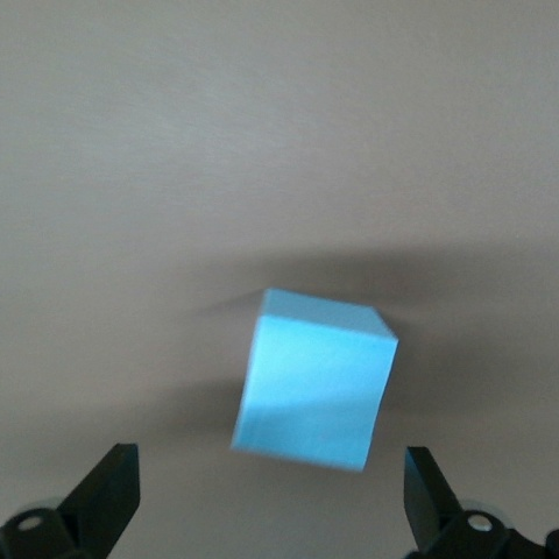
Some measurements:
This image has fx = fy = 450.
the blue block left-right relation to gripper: Right.
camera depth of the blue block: 18 cm.
